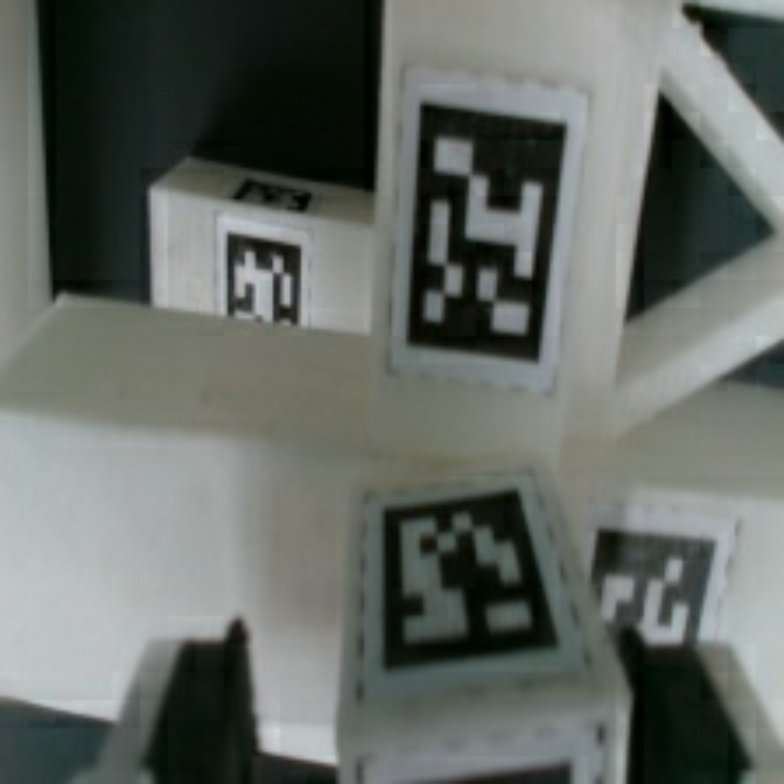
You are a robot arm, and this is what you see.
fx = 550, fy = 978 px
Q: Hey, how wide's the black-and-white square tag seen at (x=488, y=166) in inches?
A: ~1.0 in
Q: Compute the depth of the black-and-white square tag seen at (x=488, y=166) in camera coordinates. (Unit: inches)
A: ~3.1 in
